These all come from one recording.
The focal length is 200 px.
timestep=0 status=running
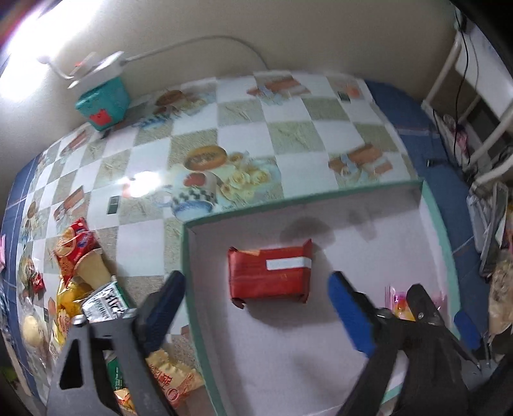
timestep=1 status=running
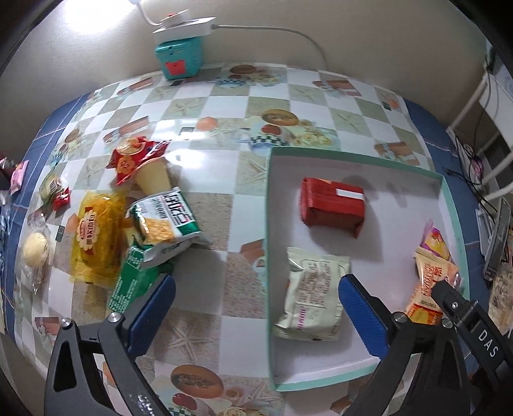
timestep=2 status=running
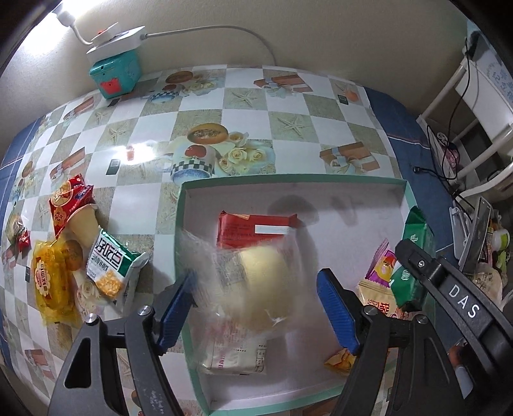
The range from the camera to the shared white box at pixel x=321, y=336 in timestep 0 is 15.5 cm.
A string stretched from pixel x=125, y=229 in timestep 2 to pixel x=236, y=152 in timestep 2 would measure 15.8 cm.
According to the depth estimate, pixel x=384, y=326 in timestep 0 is 6.2 cm from the camera.
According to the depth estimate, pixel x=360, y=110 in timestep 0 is 25.9 cm from the camera.
